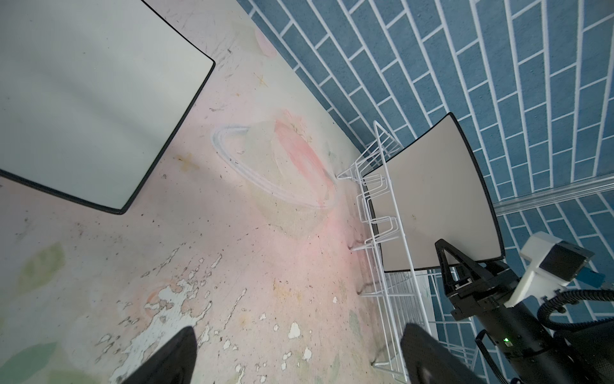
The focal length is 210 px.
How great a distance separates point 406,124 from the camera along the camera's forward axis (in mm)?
557

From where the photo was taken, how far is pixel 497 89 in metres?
0.462

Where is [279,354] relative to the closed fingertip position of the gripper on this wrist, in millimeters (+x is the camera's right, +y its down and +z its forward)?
(-22, 111, 165)

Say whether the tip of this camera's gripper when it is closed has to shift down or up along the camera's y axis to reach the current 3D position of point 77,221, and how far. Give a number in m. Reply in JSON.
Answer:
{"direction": "up", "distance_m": 0.043}

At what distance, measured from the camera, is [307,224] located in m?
0.360

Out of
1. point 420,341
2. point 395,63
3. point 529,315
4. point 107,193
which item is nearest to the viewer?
point 420,341

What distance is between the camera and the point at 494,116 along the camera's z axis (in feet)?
1.670

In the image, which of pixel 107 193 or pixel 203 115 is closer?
pixel 107 193

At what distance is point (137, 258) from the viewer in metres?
0.184

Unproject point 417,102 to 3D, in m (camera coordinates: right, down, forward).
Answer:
(0.281, -0.238, 0.509)

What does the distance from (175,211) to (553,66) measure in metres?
0.697

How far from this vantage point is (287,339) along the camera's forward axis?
0.895 ft

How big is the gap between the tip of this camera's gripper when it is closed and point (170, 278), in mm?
157

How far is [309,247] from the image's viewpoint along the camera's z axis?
1.141ft

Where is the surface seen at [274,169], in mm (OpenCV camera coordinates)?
(-38, -59, 338)

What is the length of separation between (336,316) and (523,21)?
0.571 meters

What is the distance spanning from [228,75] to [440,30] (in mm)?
396

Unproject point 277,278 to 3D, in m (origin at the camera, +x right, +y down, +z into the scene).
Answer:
(-0.028, 0.086, 0.286)

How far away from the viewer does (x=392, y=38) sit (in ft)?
1.373

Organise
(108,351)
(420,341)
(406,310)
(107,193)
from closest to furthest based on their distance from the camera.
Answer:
(420,341)
(108,351)
(107,193)
(406,310)

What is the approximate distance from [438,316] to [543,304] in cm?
60.0

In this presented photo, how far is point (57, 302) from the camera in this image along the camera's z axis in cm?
14.6

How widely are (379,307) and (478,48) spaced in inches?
20.18

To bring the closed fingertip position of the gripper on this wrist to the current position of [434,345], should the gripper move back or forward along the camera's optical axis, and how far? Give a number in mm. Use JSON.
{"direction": "back", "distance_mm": 17}

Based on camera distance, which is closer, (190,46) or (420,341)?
(420,341)

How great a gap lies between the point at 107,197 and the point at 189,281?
97 millimetres

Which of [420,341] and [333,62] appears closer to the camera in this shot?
[420,341]
